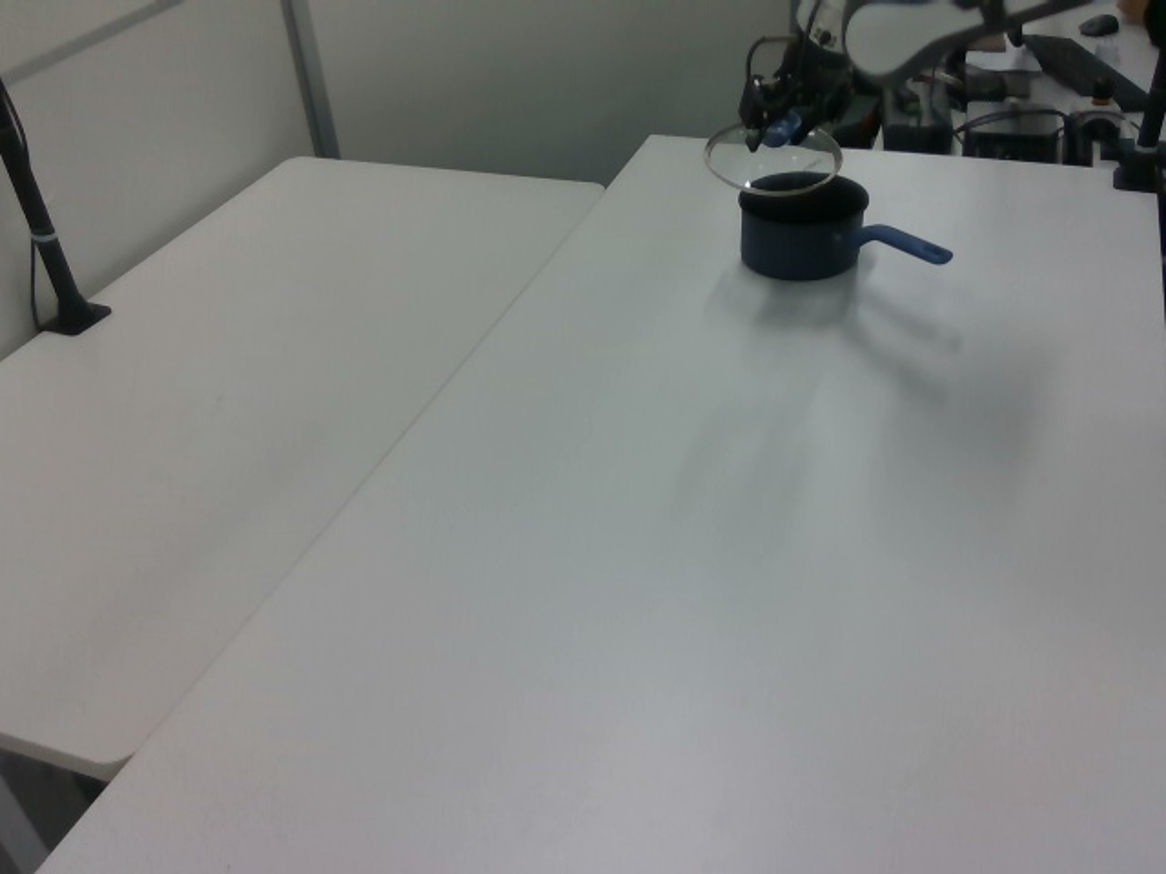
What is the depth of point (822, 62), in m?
1.212
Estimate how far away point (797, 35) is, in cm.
122.1
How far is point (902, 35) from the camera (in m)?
1.027
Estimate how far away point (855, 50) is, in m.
1.063
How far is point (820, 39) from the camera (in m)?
1.185
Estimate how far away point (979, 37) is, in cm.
99.7
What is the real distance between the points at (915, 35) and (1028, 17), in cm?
10.0
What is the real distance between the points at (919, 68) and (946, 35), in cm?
4.4
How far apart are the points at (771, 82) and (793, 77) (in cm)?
2.8
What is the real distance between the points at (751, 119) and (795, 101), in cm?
5.3
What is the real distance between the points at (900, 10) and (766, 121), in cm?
29.3
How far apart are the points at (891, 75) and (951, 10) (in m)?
0.085
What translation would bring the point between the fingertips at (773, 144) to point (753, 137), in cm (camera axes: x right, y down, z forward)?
-3.0, 0.1, -3.6
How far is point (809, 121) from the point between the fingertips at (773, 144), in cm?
5.2
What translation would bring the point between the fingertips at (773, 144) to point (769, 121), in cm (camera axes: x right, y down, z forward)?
-1.5, -1.1, -6.2
